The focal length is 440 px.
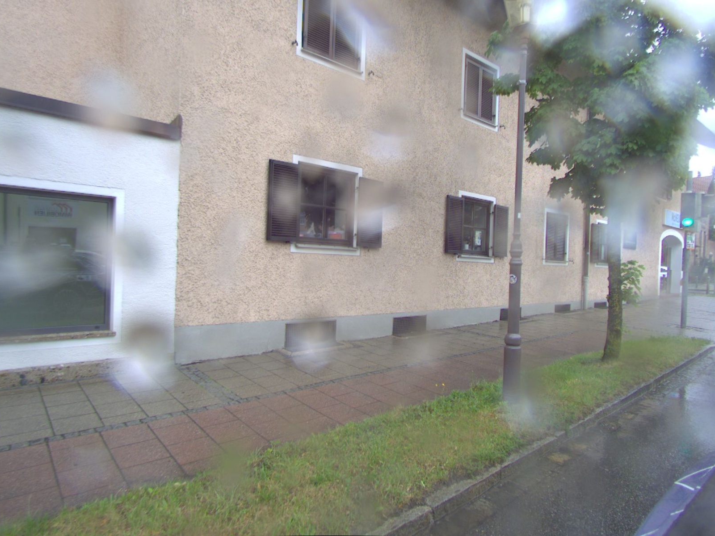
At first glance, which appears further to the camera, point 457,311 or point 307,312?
point 457,311

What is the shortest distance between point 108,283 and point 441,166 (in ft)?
20.9

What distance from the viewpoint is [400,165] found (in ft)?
26.8

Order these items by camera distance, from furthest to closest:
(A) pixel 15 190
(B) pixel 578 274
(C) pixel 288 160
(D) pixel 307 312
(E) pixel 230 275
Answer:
1. (B) pixel 578 274
2. (D) pixel 307 312
3. (C) pixel 288 160
4. (E) pixel 230 275
5. (A) pixel 15 190

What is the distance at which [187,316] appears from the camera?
18.5 ft

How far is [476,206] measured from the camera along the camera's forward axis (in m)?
9.88

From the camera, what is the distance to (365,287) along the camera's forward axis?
769 cm

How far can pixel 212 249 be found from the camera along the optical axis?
5839 millimetres

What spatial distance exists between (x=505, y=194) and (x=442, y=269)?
9.16ft

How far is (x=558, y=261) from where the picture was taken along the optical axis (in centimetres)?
1233

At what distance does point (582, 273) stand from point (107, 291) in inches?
495

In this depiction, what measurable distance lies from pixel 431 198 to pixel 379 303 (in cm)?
232

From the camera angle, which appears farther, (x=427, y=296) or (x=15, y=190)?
(x=427, y=296)

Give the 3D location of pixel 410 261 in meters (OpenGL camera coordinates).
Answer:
(1.00, 0.11, -8.45)

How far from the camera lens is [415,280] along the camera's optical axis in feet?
28.1

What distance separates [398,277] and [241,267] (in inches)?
125

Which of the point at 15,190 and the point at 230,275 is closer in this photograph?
the point at 15,190

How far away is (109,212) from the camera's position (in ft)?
16.8

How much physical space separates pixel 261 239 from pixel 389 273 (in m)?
2.66

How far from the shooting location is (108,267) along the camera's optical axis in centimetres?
514

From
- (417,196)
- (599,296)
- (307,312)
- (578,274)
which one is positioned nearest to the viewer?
(307,312)

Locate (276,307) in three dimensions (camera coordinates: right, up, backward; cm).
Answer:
(-120, -57, -651)

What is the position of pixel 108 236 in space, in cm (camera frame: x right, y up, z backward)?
(-296, 37, -512)
